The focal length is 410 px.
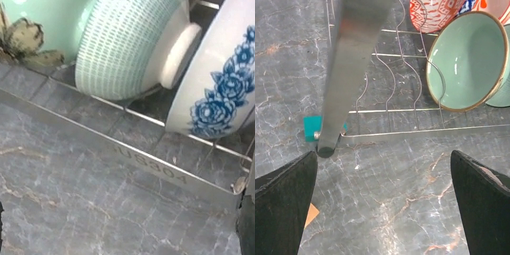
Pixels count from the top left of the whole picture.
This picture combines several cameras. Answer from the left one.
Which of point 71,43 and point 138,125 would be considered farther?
point 138,125

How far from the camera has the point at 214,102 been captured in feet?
0.75

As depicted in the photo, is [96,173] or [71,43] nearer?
[71,43]

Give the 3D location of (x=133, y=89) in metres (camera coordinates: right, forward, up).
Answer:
(0.004, 0.289, 0.026)

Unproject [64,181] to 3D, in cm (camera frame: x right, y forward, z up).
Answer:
(-5.4, 35.0, -4.6)

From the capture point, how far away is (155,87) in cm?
30.8

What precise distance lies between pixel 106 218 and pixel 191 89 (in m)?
0.15

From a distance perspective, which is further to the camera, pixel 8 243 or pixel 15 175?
pixel 15 175

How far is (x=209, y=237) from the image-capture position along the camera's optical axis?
0.30 m

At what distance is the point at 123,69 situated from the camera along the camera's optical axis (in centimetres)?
26.9

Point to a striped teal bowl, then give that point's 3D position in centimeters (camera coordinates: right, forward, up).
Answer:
(132, 23), at (0.3, 25.5, 6.3)

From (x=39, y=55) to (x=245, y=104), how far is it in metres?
0.16

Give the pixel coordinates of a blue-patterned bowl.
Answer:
[231,67]

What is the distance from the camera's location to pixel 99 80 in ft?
0.91

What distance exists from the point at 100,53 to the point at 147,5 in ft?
0.13

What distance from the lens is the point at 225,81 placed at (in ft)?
0.73

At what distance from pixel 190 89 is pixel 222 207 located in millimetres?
124

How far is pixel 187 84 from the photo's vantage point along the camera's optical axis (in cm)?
22.6

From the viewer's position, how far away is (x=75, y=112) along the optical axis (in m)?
0.38
